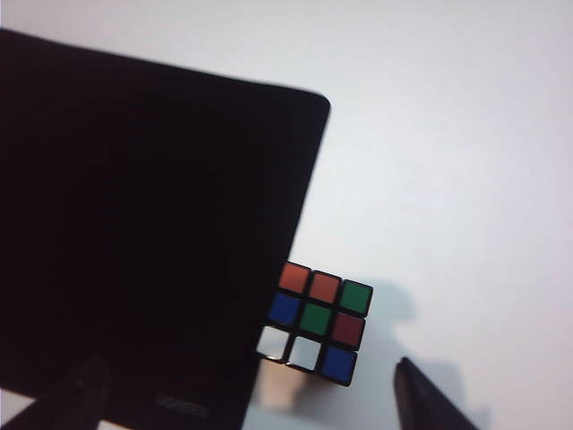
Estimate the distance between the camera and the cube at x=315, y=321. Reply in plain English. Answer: The camera is 9.3 in from the cube at x=315, y=321.
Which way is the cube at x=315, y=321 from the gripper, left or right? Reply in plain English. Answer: My answer: right.
